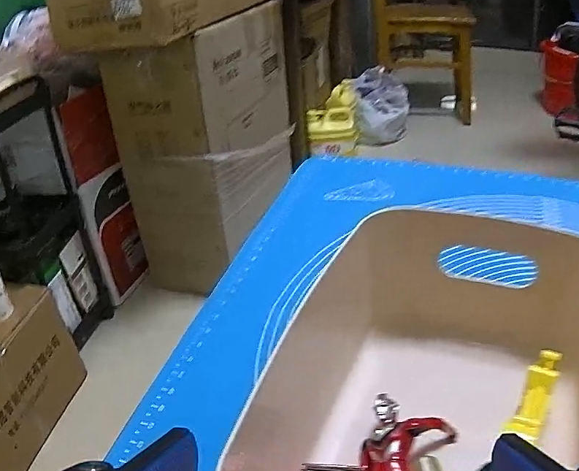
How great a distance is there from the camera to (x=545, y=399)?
0.339 metres

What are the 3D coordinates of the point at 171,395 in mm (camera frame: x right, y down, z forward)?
(-100, 130, 431)

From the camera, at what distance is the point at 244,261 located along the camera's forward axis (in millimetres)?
586

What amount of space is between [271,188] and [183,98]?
356 mm

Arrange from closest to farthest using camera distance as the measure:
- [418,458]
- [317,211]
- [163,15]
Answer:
[418,458] < [317,211] < [163,15]

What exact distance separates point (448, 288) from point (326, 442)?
6.41 inches

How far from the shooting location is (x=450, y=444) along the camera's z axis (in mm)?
358

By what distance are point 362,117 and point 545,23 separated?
175.4 centimetres

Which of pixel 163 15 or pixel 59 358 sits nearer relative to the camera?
pixel 163 15

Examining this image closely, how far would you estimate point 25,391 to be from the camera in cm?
89.6

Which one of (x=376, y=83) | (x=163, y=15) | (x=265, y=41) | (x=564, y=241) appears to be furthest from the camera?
(x=376, y=83)

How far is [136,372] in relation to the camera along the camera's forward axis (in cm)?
108.1

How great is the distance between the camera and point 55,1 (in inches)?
34.81

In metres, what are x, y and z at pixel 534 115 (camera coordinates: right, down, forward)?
(1.015, -0.536, 2.104)

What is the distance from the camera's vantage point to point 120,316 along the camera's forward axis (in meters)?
1.241

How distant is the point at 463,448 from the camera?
35.4cm

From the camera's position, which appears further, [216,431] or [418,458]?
[216,431]

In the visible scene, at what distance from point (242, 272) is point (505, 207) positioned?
32.8 cm

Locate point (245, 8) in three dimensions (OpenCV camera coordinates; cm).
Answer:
(-10.2, -49.0, 110.2)

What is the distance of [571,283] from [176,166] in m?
0.867

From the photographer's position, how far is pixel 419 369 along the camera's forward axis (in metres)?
0.424

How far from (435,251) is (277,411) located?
19.7 centimetres

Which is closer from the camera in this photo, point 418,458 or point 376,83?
point 418,458
